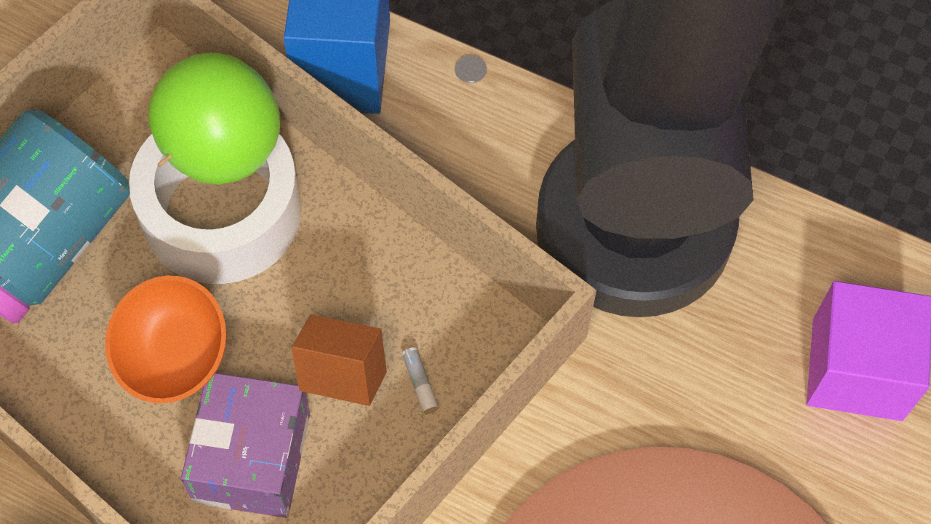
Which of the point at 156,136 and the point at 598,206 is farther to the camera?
the point at 156,136

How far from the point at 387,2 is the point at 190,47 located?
0.488 ft

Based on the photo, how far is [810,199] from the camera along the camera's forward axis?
1045 mm

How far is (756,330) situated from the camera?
1.001 metres

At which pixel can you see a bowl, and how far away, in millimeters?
(166, 339), 939 millimeters

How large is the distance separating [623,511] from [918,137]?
132.0 cm

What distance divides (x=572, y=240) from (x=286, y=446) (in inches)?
9.21

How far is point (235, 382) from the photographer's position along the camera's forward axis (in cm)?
92.3

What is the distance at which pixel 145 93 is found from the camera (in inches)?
42.30

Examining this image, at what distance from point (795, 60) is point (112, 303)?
54.57 inches

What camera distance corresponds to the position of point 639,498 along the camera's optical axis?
3.080 ft

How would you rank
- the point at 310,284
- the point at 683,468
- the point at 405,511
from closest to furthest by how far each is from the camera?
the point at 405,511 → the point at 683,468 → the point at 310,284

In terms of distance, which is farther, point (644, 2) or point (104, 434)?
point (104, 434)

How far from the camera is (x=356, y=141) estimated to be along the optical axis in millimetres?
1000

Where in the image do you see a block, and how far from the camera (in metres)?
(340, 359), 0.888 metres

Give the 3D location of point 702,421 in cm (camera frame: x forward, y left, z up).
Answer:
(97.3, -15.3, -10.3)

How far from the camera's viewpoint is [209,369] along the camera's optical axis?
0.920 m

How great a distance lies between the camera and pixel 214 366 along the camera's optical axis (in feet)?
2.965

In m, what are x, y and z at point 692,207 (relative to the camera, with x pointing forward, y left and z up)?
(0.884, -0.133, 0.032)
